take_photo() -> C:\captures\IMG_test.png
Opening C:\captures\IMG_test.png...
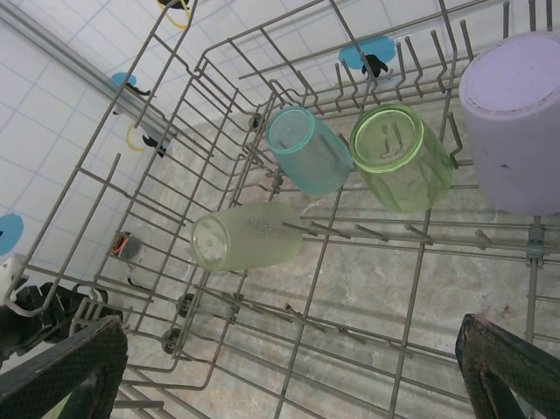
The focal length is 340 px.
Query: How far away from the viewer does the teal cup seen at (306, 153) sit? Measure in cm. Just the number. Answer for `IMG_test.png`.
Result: 34.6
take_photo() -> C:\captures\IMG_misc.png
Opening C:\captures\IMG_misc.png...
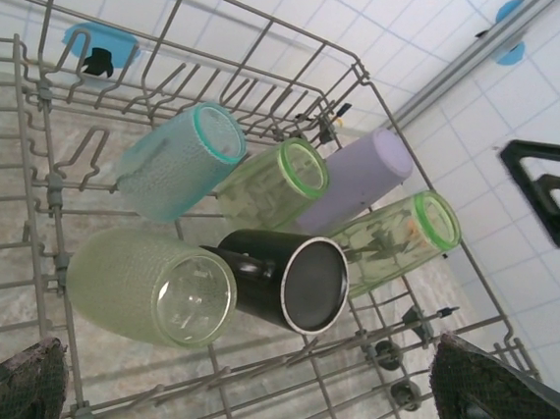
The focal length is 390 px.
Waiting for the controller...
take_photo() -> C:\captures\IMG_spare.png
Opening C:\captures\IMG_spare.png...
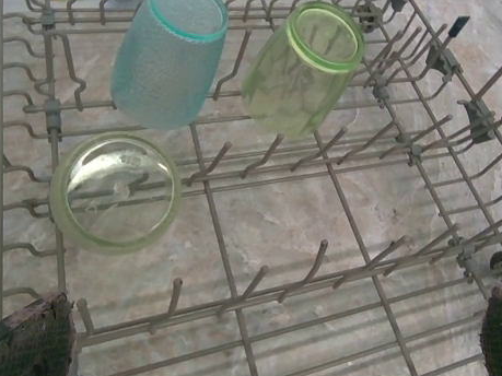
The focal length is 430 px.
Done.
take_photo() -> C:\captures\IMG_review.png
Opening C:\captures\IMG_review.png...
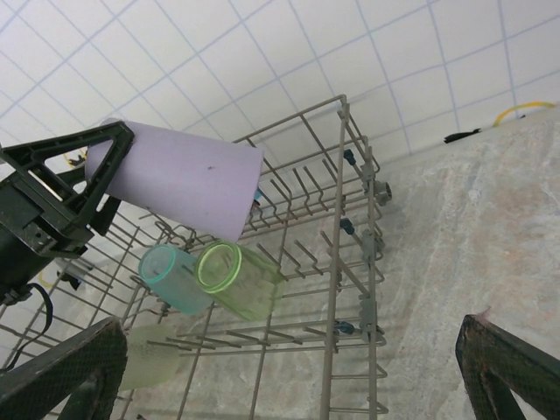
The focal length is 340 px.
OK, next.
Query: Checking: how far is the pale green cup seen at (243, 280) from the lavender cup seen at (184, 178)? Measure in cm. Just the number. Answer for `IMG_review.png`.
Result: 16.0
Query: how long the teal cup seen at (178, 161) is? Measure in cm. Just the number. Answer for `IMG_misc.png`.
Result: 11.7
